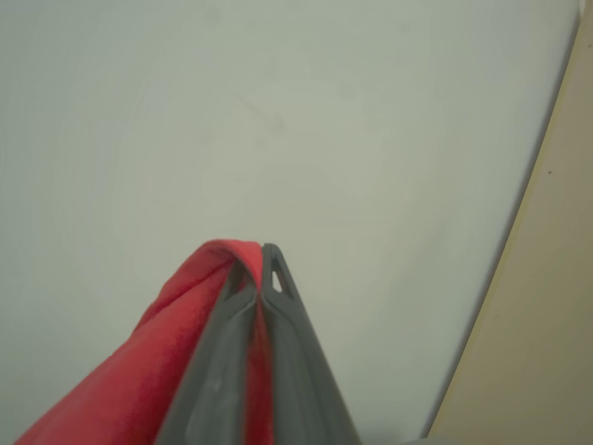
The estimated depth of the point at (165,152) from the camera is 353 mm.
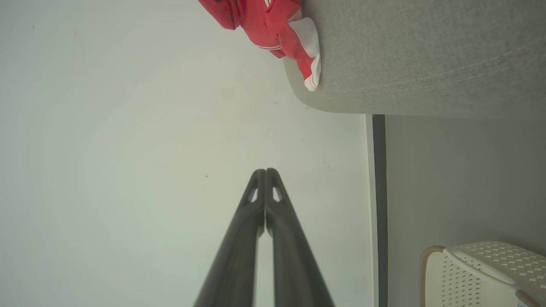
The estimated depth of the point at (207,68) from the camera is 536 mm.
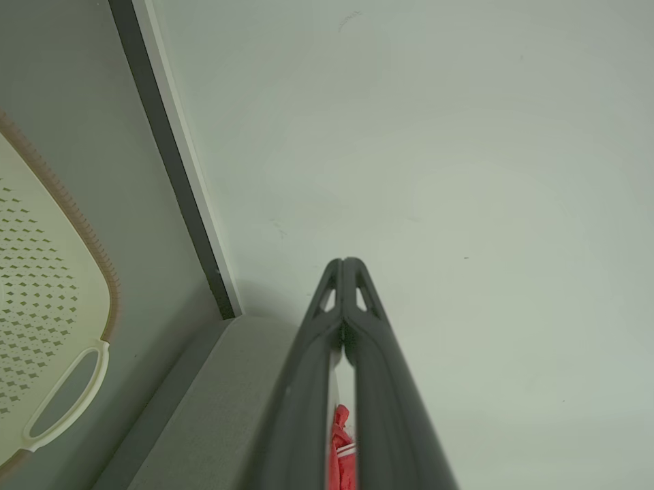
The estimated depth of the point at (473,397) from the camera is 725 mm.
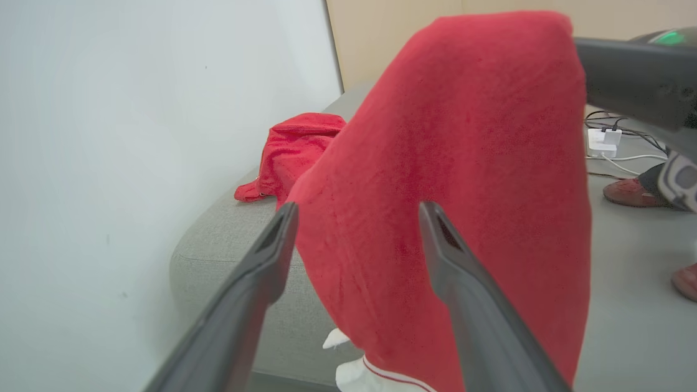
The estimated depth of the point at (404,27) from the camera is 1147 mm.
